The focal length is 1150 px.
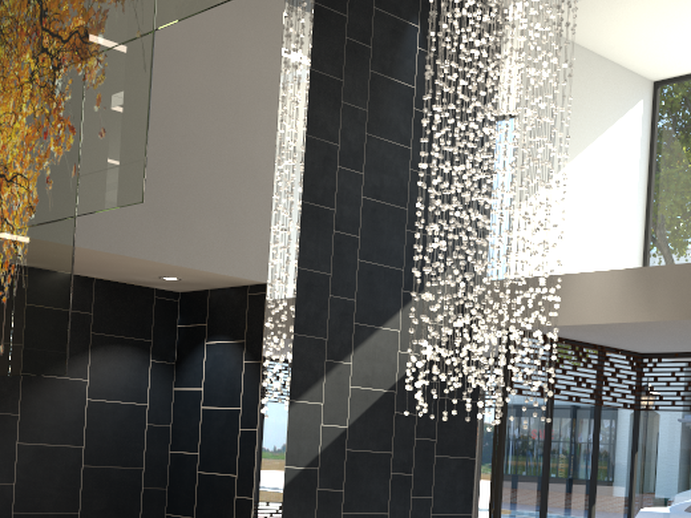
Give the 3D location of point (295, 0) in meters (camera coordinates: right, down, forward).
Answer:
(-0.39, -2.09, 10.05)

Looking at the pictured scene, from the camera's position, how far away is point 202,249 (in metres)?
9.22

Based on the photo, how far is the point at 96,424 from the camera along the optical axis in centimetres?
990

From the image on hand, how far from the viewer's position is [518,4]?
11.7 metres

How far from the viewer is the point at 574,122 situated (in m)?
12.4

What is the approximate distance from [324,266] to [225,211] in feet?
3.50

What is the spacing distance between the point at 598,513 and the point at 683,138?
4317 mm

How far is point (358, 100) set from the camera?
10412mm

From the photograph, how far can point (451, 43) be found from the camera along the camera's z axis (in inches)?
415

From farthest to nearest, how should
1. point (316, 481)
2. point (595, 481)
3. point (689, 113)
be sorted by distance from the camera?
point (689, 113) > point (595, 481) > point (316, 481)

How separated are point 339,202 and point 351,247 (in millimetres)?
398

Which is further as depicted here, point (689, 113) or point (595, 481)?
point (689, 113)

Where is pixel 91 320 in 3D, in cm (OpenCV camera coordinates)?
(-213, 55, 997)

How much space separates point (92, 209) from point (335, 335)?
5932mm

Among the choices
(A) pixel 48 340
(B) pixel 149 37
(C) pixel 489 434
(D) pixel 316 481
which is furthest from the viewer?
(C) pixel 489 434

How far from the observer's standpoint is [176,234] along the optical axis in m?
9.07

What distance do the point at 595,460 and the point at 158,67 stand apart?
6.23 m

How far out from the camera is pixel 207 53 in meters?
9.43

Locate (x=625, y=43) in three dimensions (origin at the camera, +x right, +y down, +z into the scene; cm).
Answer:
(295, -224, 1237)

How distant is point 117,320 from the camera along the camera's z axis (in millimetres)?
10136

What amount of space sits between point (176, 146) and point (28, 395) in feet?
7.76

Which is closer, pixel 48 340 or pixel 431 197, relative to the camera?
pixel 48 340
